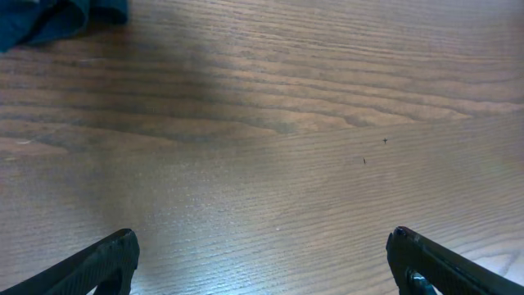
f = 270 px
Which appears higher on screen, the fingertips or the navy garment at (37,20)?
In the 2D image, the navy garment at (37,20) appears higher than the fingertips.
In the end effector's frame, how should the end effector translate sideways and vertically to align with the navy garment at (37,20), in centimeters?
Move the gripper 12.9 centimeters left and 7.1 centimeters up.
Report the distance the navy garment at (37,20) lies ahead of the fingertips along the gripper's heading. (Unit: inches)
Approx. 3.8 inches.
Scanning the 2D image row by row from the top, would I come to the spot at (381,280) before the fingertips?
No.
